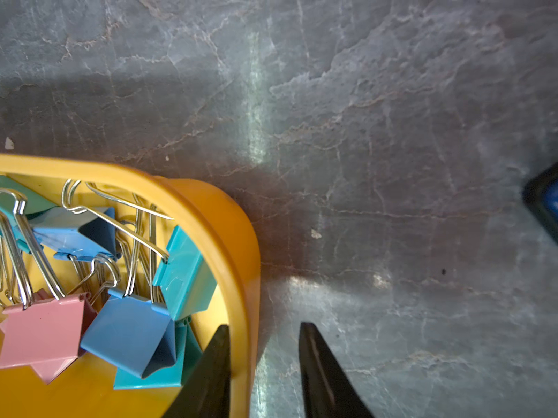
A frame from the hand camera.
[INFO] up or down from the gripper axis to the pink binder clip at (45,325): down
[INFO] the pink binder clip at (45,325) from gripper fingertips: 14 centimetres
